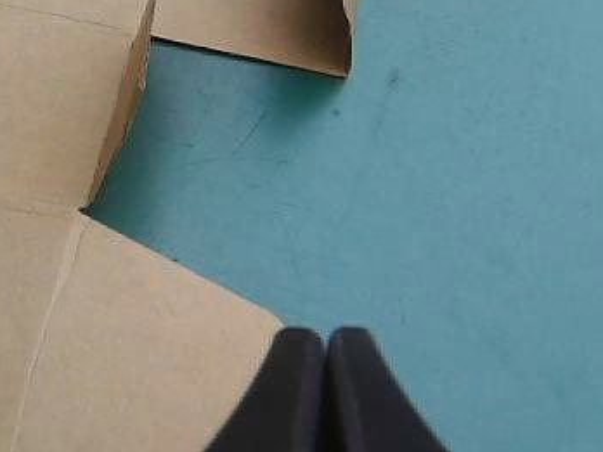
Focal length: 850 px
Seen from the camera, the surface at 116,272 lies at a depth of 14.1in.
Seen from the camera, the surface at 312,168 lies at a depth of 15.4in.
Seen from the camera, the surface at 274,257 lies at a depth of 14.6in.
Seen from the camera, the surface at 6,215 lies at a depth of 14.1in.
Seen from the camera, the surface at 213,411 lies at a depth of 13.5in.
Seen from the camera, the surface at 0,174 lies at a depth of 14.4in.
